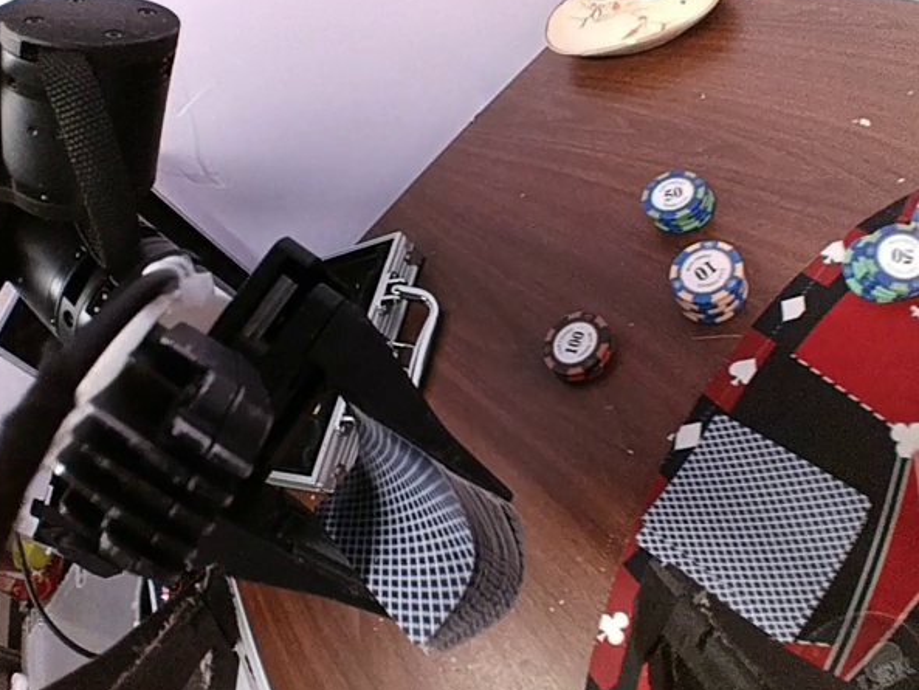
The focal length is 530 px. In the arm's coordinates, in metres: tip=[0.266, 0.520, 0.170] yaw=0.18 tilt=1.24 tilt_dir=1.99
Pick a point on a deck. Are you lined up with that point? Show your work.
Deck: pixel (447, 552)
Where the gripper would land if lowered vertically: (439, 604)
Gap right in the picture: about -0.014 m
Gap up in the picture: about 0.020 m
Picture right, in the arm's axes = (cos(yaw), sin(yaw)) = (cos(0.18), sin(0.18)) = (0.984, 0.179)
Picture up, in the arm's axes = (-sin(yaw), cos(yaw)) = (-0.179, 0.984)
Move = gap right * picture right + gap up * picture up = -0.014 * (0.984, 0.179) + 0.020 * (-0.179, 0.984) = (-0.017, 0.017) m
New position = tip + move = (0.266, 0.520) + (-0.017, 0.017) = (0.249, 0.537) m
Length of the move = sqrt((-0.017)^2 + 0.017^2) = 0.024 m
Lined up (within 0.02 m)? 0.024 >= 0.02, so no
